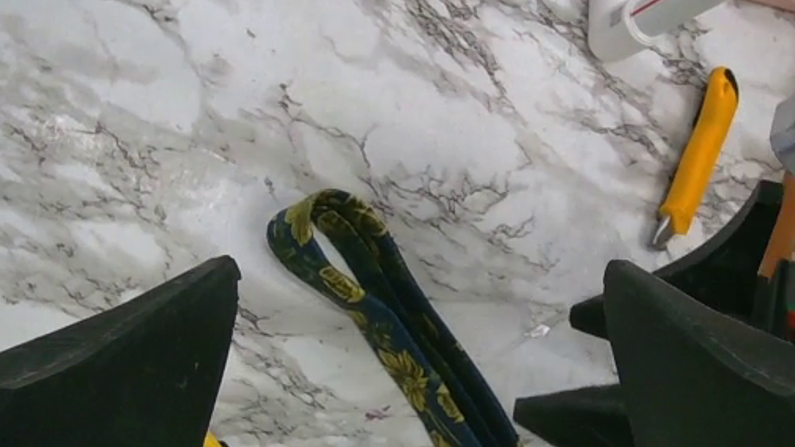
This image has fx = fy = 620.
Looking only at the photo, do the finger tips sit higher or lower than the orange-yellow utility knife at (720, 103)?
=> lower
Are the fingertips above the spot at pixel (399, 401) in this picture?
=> yes
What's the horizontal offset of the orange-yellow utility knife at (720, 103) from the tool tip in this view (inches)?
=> 8.0 to the right
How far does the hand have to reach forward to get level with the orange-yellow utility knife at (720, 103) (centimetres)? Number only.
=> 25.2
